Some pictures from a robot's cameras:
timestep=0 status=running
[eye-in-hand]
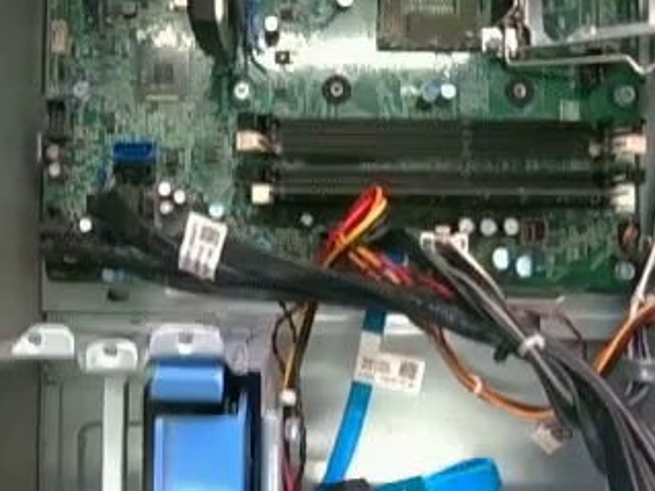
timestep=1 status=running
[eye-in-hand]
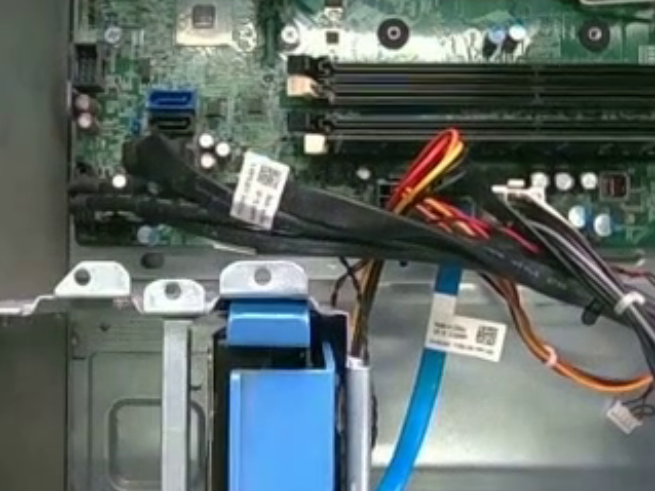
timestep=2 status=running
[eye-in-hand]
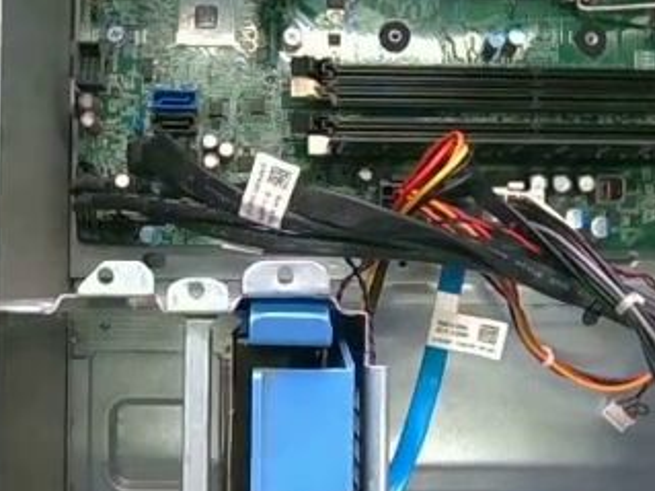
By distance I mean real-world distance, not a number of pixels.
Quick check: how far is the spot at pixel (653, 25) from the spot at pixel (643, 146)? 5.3 cm
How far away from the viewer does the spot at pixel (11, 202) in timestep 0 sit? 28.4 cm
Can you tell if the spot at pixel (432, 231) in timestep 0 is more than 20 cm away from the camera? yes
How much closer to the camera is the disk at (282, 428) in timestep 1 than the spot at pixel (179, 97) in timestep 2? 13.9 cm
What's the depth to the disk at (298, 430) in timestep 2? 16.4 cm
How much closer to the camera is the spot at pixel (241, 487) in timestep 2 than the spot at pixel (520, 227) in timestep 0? 16.7 cm
